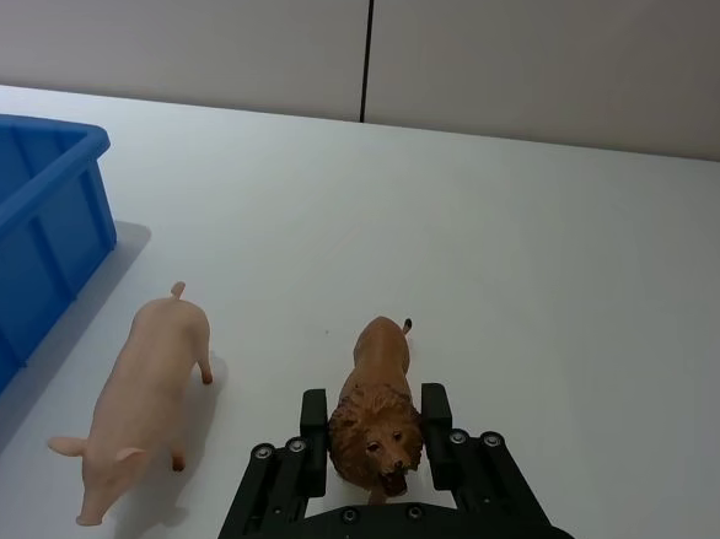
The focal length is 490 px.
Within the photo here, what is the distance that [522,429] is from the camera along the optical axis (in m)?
0.23

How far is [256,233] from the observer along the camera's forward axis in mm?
332

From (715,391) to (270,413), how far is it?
23.1 centimetres

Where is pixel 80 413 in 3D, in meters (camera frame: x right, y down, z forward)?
(-0.126, 0.065, 0.215)

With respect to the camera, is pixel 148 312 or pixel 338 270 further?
pixel 338 270

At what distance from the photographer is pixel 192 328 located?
0.20 m

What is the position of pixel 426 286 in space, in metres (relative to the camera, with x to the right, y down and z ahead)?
(0.042, 0.011, 0.303)

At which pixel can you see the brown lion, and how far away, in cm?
[382,352], 17.8 cm

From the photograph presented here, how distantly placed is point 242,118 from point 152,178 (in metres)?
0.13

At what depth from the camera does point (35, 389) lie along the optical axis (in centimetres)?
22.0

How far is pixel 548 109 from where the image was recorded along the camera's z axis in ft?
1.53

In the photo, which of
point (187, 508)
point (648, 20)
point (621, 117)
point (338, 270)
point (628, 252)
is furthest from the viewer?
point (621, 117)

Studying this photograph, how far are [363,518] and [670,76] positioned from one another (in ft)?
1.60

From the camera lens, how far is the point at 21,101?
0.46 m

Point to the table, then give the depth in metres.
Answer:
(558, 255), 0.338 metres

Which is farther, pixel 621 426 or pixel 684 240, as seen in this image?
pixel 684 240

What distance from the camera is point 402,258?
0.32 meters

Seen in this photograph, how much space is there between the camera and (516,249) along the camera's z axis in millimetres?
340

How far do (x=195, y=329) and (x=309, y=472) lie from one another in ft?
0.30
